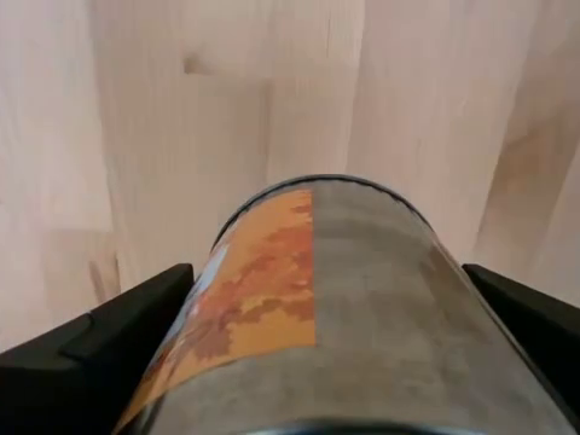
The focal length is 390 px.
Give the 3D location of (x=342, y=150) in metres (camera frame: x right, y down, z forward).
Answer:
(0.031, -0.040, 0.233)

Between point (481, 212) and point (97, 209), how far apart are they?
0.244 m

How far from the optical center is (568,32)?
0.210 meters

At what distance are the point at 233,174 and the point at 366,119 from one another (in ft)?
0.278

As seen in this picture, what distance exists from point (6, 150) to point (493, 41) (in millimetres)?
284

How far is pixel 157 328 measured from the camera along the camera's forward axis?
0.083 metres

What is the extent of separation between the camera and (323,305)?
63mm

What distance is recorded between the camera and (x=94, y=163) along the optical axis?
0.232 meters

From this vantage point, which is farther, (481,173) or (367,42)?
(481,173)

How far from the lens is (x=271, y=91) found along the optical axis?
0.714 feet

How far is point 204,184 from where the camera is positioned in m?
0.239

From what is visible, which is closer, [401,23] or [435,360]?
[435,360]

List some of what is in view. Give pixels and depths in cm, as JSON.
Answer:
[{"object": "table", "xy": [151, 110], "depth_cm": 22.1}]

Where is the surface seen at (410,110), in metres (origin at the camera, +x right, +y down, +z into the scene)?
(0.069, -0.062, 0.224)

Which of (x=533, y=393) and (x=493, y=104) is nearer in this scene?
(x=533, y=393)

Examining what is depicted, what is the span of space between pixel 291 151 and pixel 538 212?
0.167 meters

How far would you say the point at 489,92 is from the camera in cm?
22.2

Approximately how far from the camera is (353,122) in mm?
226
